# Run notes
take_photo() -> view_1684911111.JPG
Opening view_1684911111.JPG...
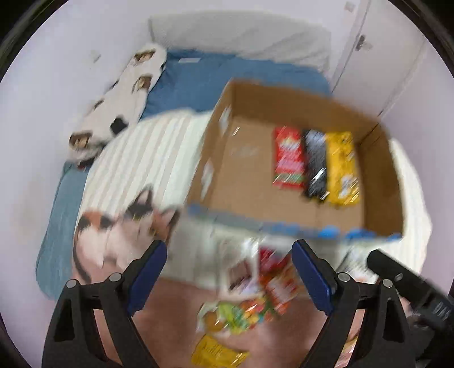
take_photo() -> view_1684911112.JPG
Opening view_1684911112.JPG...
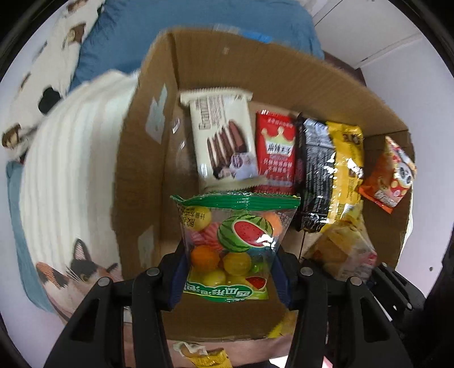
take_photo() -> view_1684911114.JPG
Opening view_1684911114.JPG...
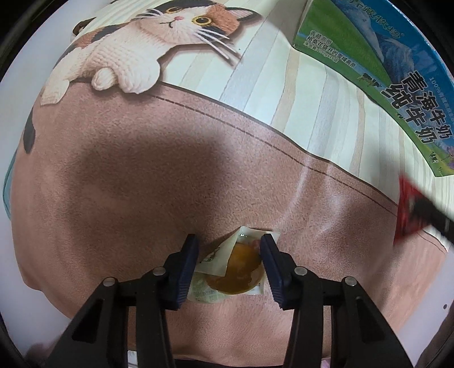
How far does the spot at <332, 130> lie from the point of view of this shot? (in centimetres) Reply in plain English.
Measured from the camera, the spot at <332, 130> is 11.4 cm away.
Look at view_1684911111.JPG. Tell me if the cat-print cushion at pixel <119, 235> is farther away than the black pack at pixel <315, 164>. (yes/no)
no
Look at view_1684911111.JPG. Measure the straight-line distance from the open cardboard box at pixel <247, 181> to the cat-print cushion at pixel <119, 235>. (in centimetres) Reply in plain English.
Measured in 3D, the distance from the open cardboard box at pixel <247, 181> to the cat-print cushion at pixel <119, 235> is 25.3 cm.
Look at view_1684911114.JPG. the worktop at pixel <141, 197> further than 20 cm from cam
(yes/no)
no
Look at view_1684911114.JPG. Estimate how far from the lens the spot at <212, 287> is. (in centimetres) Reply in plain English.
Relative to the camera, the spot at <212, 287> sits at a depth of 10.1 cm.
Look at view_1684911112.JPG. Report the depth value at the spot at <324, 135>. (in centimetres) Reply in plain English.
The spot at <324, 135> sits 20.5 cm from the camera.
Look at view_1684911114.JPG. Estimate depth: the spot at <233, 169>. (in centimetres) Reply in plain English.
The spot at <233, 169> sits 11.2 cm from the camera.
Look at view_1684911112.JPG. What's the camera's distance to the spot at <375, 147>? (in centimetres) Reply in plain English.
Measured from the camera, the spot at <375, 147> is 19.3 cm away.
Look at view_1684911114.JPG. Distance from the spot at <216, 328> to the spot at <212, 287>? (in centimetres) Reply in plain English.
As the crow flies, the spot at <212, 287> to the spot at <216, 328> is 5.8 cm.
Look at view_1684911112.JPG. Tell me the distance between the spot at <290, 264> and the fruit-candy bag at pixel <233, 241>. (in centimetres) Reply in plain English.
From the spot at <290, 264> to the fruit-candy bag at pixel <233, 241> it is 3.5 cm.
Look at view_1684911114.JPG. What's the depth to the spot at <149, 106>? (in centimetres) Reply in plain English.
Measured from the camera, the spot at <149, 106> is 10.1 cm away.
